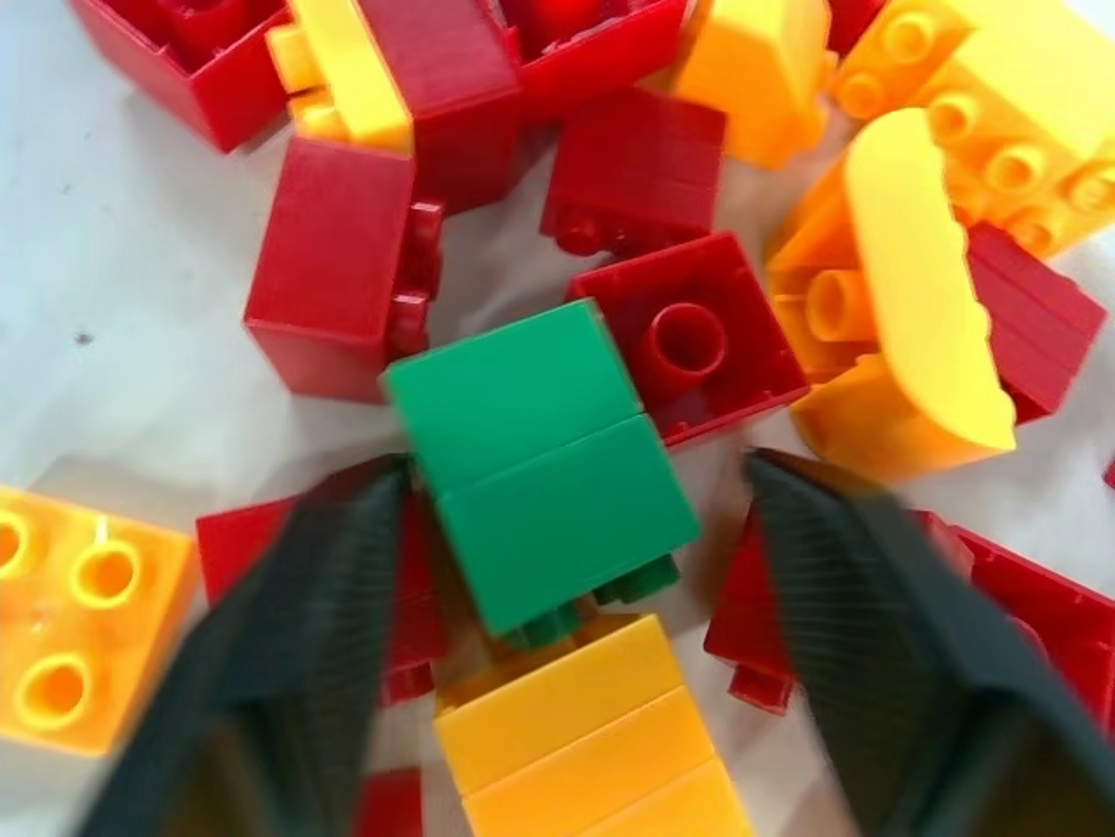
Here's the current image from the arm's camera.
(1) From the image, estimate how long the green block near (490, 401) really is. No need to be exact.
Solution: 0.03 m
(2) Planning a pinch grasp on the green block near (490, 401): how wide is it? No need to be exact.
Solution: 0.02 m
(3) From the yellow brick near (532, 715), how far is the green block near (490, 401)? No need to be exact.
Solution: 0.04 m
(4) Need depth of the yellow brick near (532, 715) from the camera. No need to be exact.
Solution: 0.09 m
